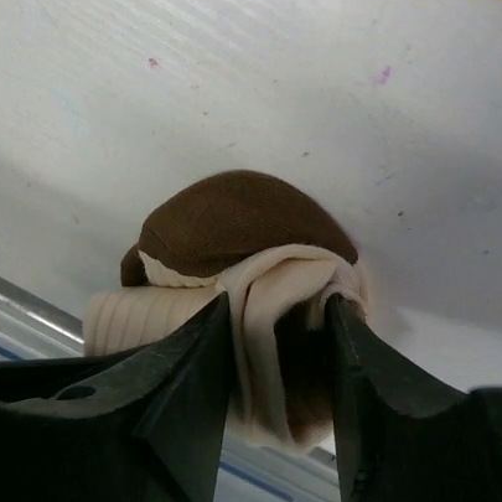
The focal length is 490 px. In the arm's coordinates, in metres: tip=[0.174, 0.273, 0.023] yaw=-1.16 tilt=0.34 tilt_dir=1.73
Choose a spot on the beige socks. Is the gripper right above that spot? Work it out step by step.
Beige socks: pixel (264, 278)
Spot straight below the gripper: (281, 304)
Offset right in the picture ≈ -0.003 m
Offset up in the picture ≈ 0.016 m
Picture right, in the arm's axes = (cos(yaw), sin(yaw)) = (cos(-1.16), sin(-1.16)) = (0.399, -0.917)
Picture up, in the arm's axes = (-sin(yaw), cos(yaw)) = (0.917, 0.399)
Move = offset right · picture right + offset up · picture up = -0.003 · (0.399, -0.917) + 0.016 · (0.917, 0.399) = (0.013, 0.009) m
Target = tip + move = (0.174, 0.273) + (0.013, 0.009) = (0.187, 0.282) m
Length of the move = √(0.013² + 0.009²) = 0.016 m
Lined up (within 0.02 m)? 0.016 < 0.02, so yes
